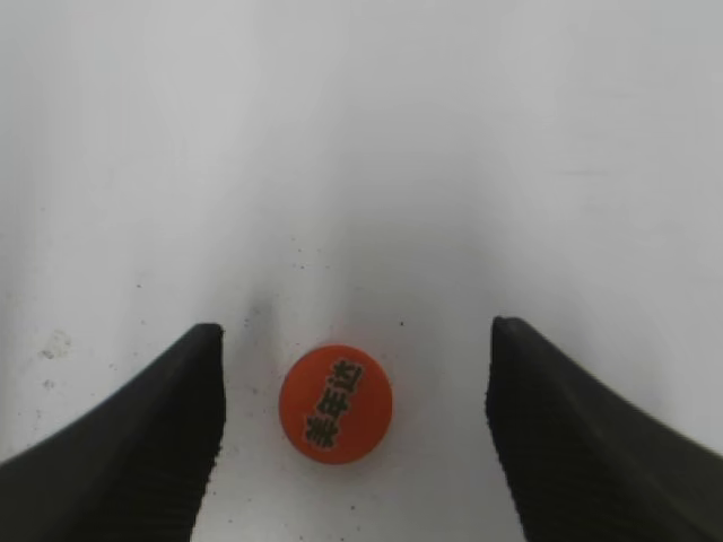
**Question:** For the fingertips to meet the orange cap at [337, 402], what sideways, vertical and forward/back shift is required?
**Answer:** 0.5 cm to the left, 1.8 cm down and 1.0 cm forward

